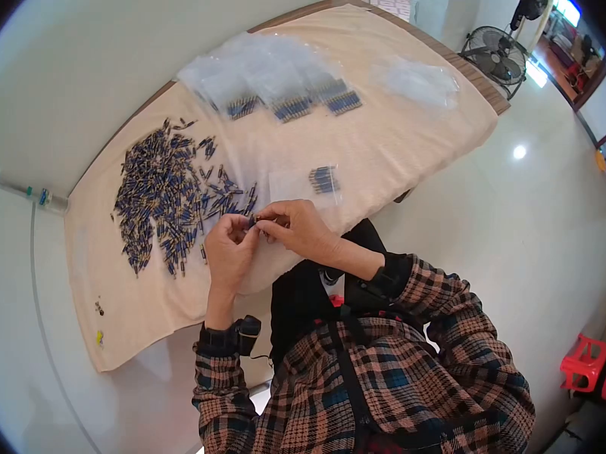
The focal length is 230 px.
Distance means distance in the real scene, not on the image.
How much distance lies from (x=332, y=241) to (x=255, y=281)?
0.15m

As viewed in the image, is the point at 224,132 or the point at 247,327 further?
the point at 224,132

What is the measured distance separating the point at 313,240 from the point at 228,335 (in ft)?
0.63

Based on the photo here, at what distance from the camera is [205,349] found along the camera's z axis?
0.29 metres

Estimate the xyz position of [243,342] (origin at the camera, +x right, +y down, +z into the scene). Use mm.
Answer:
(-92, 181, 325)

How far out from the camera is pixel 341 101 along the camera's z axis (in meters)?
0.41

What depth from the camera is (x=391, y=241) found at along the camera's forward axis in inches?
51.89

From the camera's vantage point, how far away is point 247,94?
42.2 cm

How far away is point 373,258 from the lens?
0.31m

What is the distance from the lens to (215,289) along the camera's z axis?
0.30 meters

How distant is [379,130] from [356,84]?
0.13 metres

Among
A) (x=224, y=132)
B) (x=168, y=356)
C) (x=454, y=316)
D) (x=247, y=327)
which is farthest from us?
(x=168, y=356)

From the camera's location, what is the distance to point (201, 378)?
0.29 metres

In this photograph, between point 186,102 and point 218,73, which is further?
point 186,102

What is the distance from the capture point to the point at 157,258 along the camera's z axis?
412mm

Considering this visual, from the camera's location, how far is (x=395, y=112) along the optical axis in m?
0.38

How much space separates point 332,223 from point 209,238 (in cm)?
18.8

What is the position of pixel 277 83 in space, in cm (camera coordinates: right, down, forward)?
(-4.9, -28.4, 39.7)

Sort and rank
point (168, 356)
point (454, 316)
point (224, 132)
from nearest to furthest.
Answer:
point (454, 316) < point (224, 132) < point (168, 356)

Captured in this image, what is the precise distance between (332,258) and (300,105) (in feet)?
0.99

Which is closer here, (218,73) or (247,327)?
(247,327)

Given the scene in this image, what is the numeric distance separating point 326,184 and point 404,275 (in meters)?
0.19

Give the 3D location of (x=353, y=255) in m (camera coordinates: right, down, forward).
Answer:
(0.068, 0.039, 0.308)
